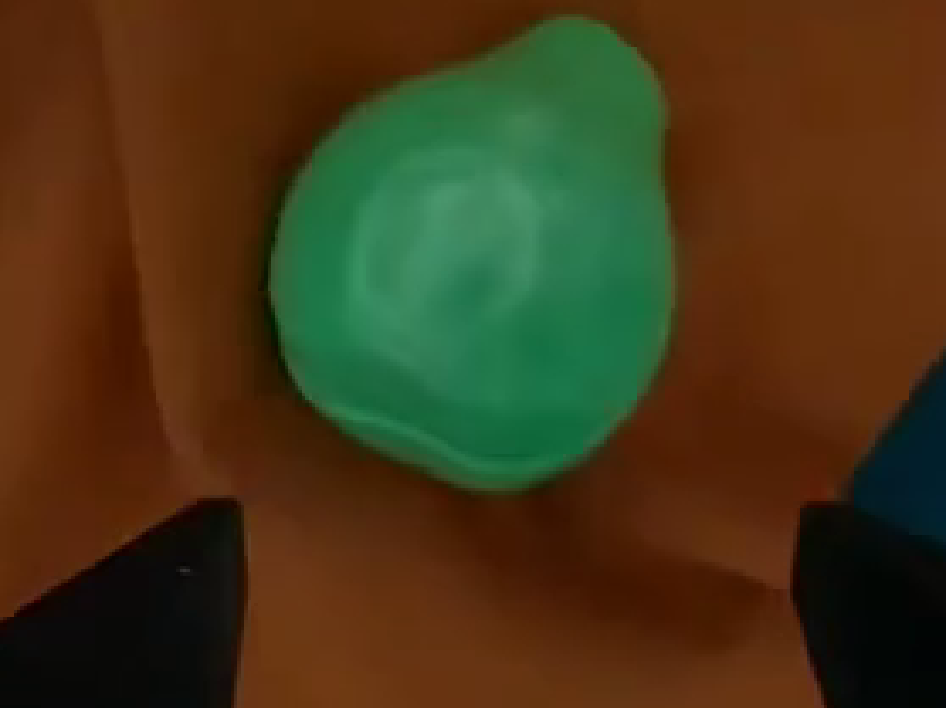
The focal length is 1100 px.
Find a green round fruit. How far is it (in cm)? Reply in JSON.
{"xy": [473, 259], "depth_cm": 12.0}
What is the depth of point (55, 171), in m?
0.14
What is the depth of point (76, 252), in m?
0.15
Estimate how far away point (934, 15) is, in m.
0.16
